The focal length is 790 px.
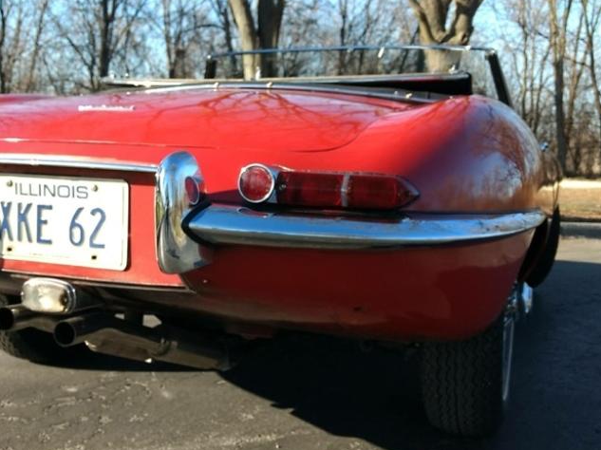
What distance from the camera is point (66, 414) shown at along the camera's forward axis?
3.00 metres

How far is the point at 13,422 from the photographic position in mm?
2894

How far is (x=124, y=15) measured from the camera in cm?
3439

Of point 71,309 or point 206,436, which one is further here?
point 206,436

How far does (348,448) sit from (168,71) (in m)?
32.1

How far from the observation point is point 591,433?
10.3 ft

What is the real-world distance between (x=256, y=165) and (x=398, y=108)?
0.63 metres

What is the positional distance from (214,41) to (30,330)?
30620 mm

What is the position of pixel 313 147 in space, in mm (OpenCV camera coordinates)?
(34, -206, 2119)

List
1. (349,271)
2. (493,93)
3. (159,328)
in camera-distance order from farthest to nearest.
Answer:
(493,93) > (159,328) > (349,271)

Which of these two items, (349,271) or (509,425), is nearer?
(349,271)

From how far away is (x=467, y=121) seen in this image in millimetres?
2347

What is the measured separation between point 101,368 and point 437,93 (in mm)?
1918

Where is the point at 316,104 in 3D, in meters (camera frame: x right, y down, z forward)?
(0.05, -0.38, 2.51)

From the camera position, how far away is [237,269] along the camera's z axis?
208 cm

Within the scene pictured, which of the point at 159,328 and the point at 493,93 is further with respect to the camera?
the point at 493,93

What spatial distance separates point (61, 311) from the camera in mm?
2256

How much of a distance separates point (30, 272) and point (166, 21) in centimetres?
3347

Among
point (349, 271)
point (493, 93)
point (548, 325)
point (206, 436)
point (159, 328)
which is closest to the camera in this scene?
point (349, 271)

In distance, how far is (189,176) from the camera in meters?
2.05

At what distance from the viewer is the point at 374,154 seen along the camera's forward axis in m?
2.06

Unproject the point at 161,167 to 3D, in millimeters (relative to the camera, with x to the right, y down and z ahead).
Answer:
(-364, -151, 2055)

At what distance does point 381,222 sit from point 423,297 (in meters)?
0.25
